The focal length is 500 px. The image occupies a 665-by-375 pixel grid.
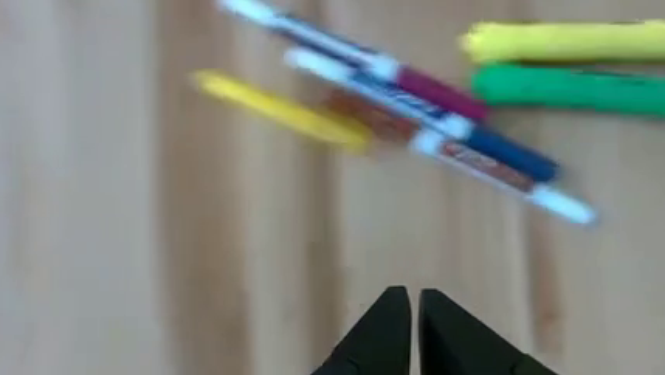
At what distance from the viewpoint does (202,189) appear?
0.249 metres

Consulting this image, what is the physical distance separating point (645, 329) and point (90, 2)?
1.033ft

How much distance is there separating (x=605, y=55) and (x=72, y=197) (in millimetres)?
263

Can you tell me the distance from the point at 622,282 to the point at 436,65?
5.44 inches

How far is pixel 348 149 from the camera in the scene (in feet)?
0.804

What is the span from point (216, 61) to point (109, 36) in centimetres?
5.5

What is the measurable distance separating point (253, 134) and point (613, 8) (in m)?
0.188

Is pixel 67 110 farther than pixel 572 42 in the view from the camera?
Yes

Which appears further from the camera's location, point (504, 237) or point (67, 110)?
point (67, 110)

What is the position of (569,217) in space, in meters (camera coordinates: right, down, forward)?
(0.112, 0.014, 0.227)

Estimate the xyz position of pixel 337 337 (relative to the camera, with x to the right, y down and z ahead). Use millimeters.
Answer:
(2, 71, 234)

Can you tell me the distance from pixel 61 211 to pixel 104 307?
0.168 ft

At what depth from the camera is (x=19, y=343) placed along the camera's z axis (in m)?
0.246

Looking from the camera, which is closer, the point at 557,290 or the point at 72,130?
the point at 557,290

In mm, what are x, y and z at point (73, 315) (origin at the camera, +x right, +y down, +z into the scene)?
(-123, 61, 246)

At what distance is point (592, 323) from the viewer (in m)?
0.224

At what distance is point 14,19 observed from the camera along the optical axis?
0.269m

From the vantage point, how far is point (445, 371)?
3.09 inches

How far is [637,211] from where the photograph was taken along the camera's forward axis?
0.753 ft

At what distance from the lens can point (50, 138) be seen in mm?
259

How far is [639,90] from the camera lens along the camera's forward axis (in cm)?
22.3
